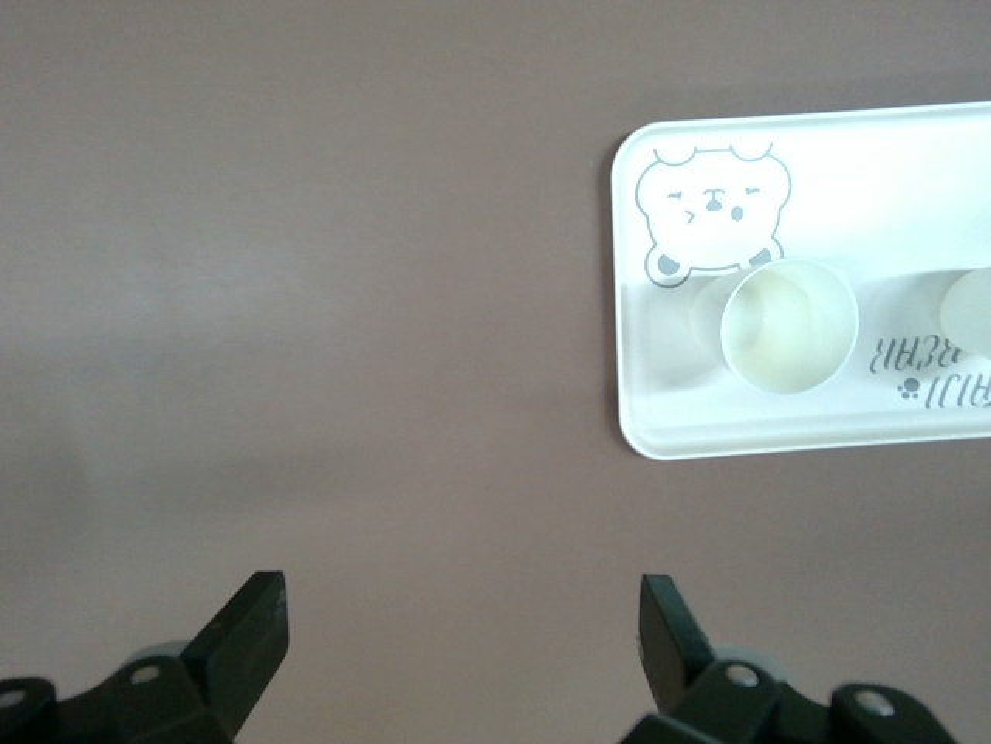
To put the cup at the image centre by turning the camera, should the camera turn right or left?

Right

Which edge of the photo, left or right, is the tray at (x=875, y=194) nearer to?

Right

